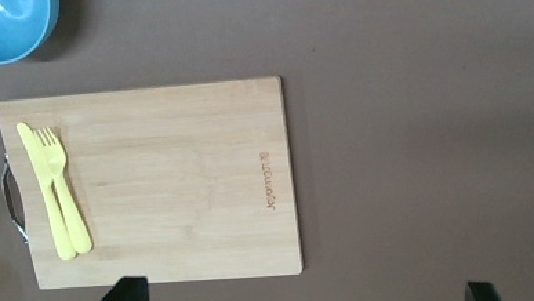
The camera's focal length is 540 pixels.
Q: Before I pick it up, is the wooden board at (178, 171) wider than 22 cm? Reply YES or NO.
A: YES.
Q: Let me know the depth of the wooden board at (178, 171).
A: Somewhere near 617 mm.
